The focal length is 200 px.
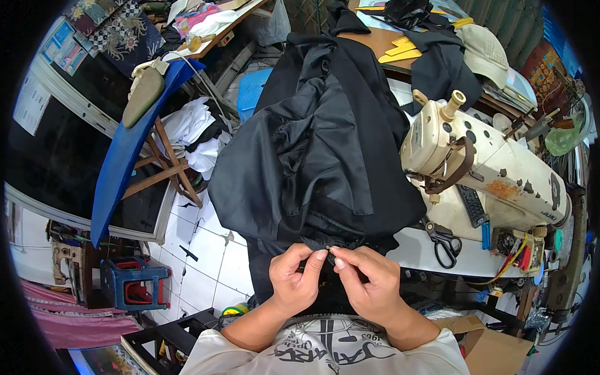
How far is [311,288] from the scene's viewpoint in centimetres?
22.5

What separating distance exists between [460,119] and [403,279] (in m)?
0.935

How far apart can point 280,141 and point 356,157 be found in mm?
128

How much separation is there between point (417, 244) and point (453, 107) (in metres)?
0.288

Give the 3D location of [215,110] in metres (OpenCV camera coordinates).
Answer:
(-0.493, -0.443, 0.998)

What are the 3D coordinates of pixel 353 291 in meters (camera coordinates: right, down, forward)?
(0.066, 0.128, 0.209)

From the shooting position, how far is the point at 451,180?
0.483 ft

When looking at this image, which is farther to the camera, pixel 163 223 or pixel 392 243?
pixel 163 223

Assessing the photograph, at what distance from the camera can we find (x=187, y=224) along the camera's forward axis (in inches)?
50.40

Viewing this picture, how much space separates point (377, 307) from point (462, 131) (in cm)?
22.8

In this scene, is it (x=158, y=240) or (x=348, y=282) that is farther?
(x=158, y=240)

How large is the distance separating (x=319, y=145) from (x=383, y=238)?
0.664 ft

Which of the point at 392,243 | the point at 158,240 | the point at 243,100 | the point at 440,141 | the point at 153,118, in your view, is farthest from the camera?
the point at 158,240

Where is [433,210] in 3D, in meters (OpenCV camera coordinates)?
(0.279, 0.047, 0.338)

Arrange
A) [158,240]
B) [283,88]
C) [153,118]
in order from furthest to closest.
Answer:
[158,240]
[153,118]
[283,88]

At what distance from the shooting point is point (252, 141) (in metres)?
0.276

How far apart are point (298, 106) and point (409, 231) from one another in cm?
34.2

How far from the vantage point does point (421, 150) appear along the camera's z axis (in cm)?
18.8

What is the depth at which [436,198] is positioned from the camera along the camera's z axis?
22.9 centimetres

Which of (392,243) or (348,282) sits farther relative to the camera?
(392,243)

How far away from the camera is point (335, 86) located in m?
0.345

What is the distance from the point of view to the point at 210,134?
981mm

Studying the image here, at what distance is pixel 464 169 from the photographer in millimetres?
131
